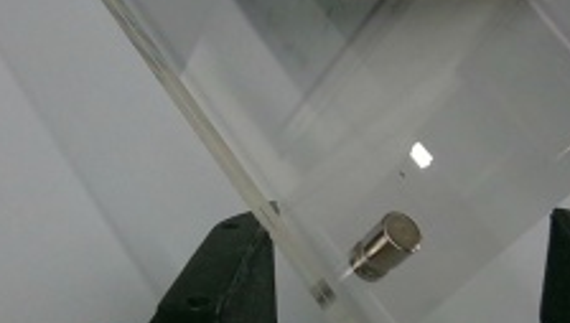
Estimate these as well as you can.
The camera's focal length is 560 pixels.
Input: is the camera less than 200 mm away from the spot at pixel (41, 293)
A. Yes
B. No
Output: A.
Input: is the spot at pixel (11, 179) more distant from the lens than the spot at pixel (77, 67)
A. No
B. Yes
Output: A.
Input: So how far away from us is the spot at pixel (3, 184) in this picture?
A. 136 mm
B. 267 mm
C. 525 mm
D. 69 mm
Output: A.
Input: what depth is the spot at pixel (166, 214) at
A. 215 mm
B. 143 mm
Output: B.
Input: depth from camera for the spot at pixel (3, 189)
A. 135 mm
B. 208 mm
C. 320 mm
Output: A.
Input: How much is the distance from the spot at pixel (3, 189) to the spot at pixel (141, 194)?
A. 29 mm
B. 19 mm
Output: A.
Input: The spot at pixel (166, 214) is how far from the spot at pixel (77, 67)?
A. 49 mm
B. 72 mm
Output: A.
